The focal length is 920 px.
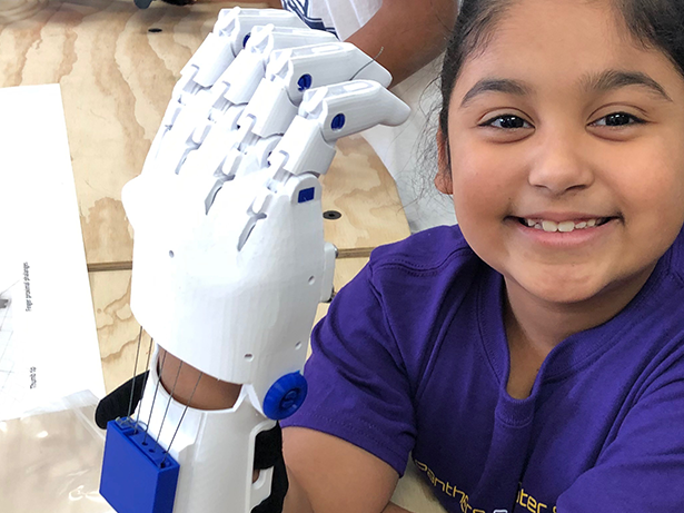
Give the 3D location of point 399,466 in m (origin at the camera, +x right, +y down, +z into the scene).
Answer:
(0.04, 0.16, 0.68)

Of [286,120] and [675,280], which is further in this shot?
[675,280]

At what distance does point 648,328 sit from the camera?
2.13 feet

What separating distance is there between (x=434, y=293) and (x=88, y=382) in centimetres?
29

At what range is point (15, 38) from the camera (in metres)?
1.42

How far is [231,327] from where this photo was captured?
480 millimetres

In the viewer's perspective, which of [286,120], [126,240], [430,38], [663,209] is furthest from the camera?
[430,38]

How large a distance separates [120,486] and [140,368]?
0.95 feet

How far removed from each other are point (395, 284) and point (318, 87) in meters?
0.29

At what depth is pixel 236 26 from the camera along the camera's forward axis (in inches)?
20.1

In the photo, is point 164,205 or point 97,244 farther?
point 97,244

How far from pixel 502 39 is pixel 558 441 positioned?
0.30 meters

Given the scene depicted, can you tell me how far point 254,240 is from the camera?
47cm

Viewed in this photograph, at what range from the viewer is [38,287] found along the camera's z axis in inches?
34.9

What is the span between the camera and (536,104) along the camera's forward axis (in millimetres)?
622

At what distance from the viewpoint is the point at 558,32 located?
62cm

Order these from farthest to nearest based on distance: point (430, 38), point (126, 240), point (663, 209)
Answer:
point (430, 38)
point (126, 240)
point (663, 209)

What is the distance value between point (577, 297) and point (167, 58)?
88cm

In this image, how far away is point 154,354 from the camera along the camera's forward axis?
520 mm

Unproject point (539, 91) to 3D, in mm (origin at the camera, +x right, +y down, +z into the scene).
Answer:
(135, -112, 618)

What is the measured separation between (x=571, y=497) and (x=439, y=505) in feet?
0.41

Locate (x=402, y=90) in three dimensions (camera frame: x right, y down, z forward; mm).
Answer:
(85, -230, 1281)

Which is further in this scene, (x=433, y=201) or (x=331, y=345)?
(x=433, y=201)
